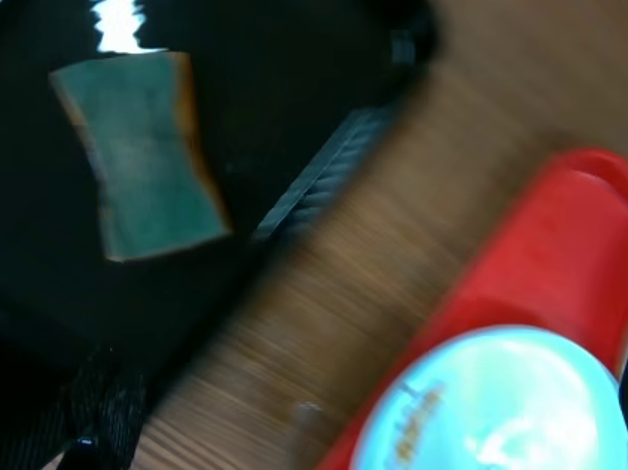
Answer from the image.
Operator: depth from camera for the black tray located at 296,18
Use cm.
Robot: 26.1
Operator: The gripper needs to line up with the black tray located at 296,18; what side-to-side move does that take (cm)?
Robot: 4.6 left
